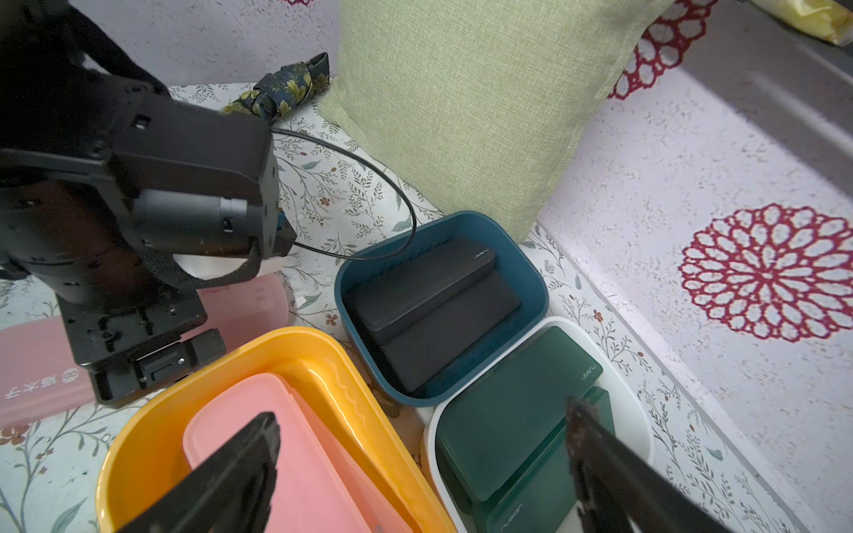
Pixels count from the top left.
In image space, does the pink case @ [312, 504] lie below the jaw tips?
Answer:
yes
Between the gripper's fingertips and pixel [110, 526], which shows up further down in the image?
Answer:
pixel [110, 526]
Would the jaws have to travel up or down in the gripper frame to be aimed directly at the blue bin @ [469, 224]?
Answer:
down
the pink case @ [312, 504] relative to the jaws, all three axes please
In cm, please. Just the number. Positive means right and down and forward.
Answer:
-8.0, 15.3, 5.5
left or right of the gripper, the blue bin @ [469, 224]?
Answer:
right
